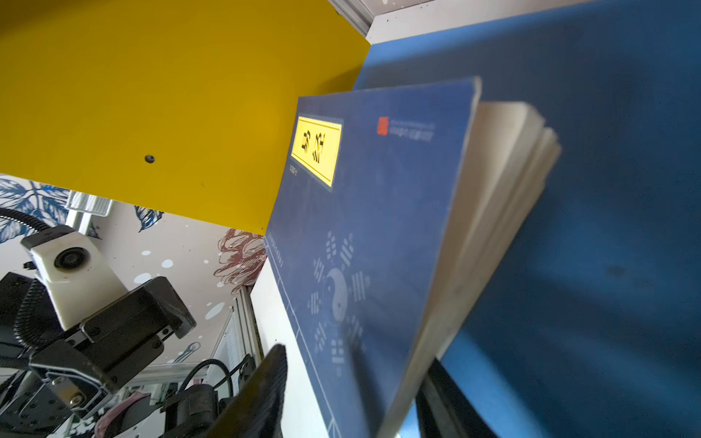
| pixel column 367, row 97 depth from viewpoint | 0.11 m. |
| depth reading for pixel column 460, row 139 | 0.06 m. |
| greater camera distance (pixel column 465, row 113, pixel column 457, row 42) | Pixel column 457, row 42. |
